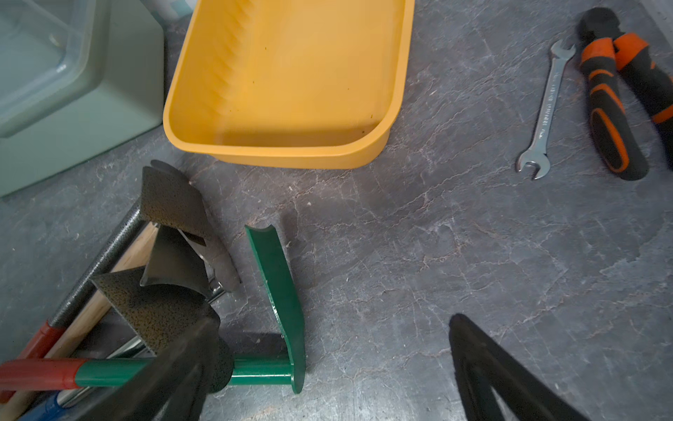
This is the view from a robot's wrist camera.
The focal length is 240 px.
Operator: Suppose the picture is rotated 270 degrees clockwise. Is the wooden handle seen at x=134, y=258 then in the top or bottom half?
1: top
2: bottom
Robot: 2: bottom
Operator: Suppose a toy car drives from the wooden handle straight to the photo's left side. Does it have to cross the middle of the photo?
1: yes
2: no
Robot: 2: no
